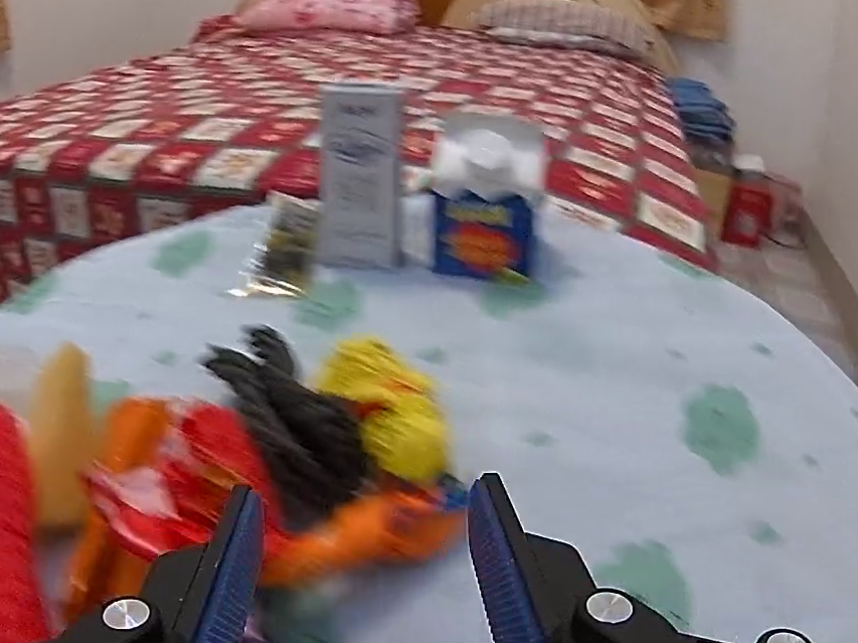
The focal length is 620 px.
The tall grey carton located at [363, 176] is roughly 56 millimetres across.
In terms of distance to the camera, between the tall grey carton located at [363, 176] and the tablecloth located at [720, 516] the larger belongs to the tall grey carton.
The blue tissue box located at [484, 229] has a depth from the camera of 406 millimetres.
